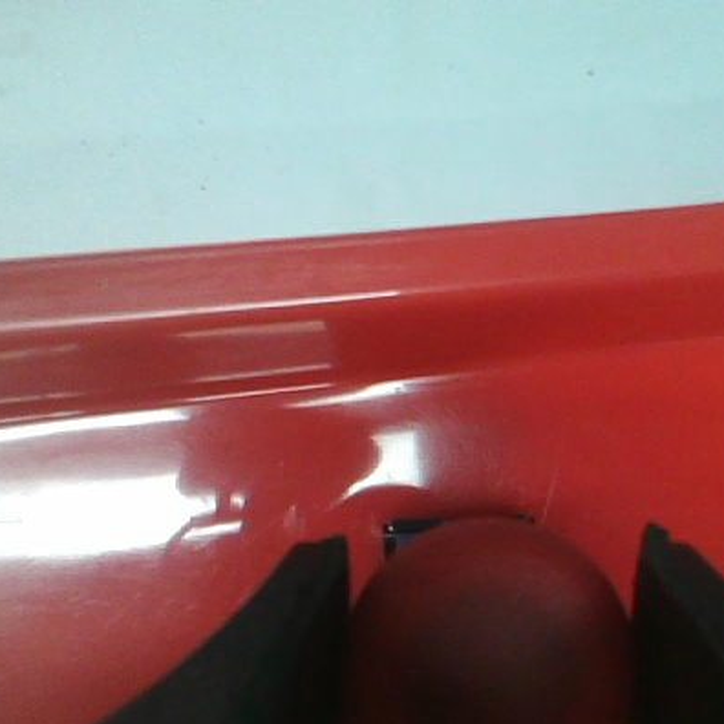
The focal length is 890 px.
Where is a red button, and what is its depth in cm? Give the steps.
Position in the image: (489, 673)
Endpoints: (346, 674), (631, 674)
Span in pixels = 631 − 346 = 285 px
Real span ≈ 3.6 cm
Distance = focal length × real span ÷ span in pixels = 890 × 3.6 ÷ 285 = 11.2 cm
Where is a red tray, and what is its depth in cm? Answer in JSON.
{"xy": [671, 350], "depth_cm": 20.6}
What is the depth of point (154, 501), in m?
0.181
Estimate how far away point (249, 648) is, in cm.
8.9
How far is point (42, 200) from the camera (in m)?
0.184
